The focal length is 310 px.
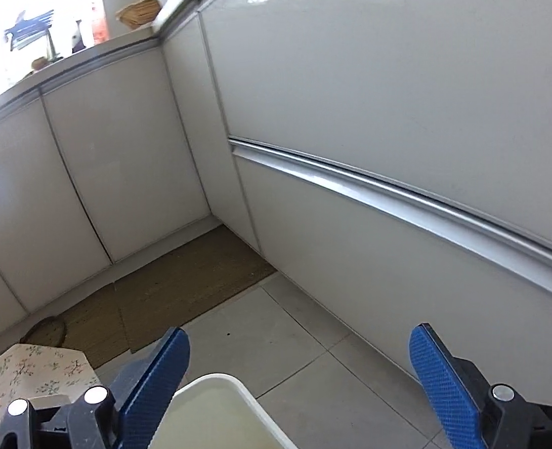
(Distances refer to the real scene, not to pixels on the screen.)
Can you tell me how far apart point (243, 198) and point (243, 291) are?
0.266m

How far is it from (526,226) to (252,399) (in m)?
0.310

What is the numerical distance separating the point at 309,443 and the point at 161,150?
909 mm

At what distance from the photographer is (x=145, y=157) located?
92.9 cm

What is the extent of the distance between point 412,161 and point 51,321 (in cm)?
122.1

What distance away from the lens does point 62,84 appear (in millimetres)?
698

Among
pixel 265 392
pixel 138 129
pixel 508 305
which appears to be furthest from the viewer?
pixel 138 129

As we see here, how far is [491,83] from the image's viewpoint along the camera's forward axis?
0.171 m

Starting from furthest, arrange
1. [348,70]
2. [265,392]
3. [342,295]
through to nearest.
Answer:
[265,392] > [342,295] > [348,70]

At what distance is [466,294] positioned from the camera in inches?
10.69

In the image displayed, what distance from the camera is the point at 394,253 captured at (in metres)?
0.355

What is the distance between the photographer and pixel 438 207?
10.34 inches

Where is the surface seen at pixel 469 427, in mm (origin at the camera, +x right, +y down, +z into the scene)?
(48, 50, 54)

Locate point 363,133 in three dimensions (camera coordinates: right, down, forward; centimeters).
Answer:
(9.3, -9.9, 31.7)

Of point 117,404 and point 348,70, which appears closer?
point 117,404

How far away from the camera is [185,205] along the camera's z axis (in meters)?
1.063

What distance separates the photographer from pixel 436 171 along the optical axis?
255mm

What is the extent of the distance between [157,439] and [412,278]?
371 millimetres

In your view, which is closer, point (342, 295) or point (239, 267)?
point (342, 295)

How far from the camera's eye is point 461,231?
25.3 cm

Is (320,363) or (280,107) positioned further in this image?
(320,363)

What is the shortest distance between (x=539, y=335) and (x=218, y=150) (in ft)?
2.404

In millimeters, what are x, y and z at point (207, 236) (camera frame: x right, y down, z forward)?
(-255, 41, 1147)
